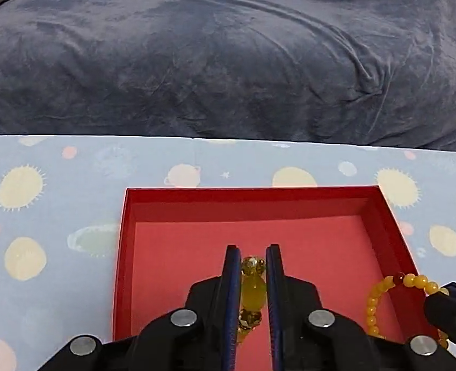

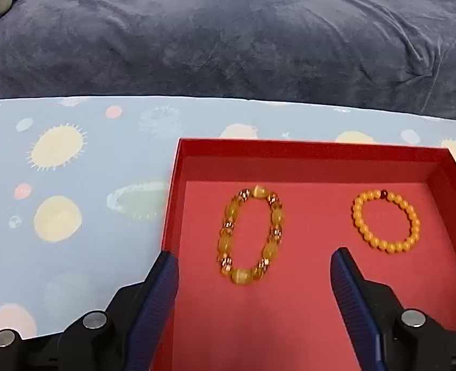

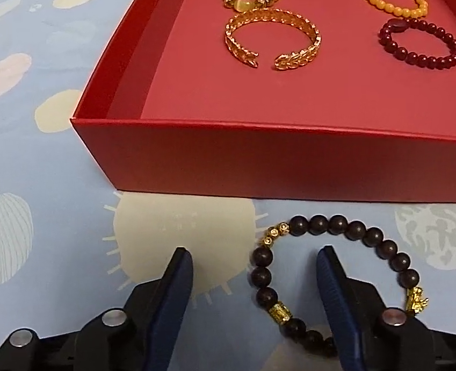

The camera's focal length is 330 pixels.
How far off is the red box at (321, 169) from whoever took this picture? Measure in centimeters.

approximately 11.4 cm

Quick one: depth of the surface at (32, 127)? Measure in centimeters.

approximately 16.7 cm

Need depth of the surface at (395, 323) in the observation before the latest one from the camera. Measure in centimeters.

approximately 7.2 cm

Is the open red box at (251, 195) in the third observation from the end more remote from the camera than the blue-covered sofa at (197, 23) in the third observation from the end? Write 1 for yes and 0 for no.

0

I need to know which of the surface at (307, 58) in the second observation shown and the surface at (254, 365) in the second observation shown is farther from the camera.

the surface at (307, 58) in the second observation shown

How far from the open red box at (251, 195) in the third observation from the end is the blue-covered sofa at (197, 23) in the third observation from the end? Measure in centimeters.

approximately 60.2 cm

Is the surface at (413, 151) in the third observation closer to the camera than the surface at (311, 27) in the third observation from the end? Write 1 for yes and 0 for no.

1

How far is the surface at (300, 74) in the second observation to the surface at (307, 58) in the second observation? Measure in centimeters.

approximately 4.4 cm

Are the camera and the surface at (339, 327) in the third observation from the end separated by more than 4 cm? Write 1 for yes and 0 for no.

1

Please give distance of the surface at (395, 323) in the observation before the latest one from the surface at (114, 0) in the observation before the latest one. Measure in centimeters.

approximately 87.5 cm

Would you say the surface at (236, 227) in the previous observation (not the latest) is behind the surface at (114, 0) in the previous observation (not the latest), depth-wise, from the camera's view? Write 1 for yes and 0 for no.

0

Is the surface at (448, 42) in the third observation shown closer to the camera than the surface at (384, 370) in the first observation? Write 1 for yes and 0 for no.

0

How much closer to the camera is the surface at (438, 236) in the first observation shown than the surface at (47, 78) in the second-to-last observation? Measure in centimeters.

39.6 cm

